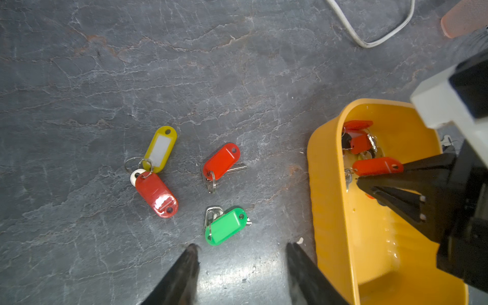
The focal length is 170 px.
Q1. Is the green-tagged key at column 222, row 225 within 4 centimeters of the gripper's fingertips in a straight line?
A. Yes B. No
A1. B

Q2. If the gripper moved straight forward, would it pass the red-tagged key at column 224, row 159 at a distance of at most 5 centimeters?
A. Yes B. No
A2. A

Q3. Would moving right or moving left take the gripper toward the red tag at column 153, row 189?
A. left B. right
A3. A

